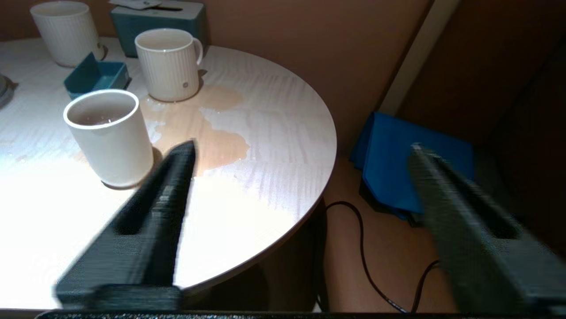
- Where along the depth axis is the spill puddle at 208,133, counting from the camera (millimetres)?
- About 445 mm.
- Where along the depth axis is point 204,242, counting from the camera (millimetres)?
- About 309 mm.
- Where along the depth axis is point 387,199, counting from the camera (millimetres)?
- About 675 mm.
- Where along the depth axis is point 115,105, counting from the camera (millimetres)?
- About 333 mm.
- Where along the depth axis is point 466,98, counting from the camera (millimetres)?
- About 714 mm.
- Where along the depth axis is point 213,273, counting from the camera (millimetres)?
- About 285 mm.
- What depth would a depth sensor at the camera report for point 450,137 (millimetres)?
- About 740 mm.
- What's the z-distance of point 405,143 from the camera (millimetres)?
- About 705 mm.
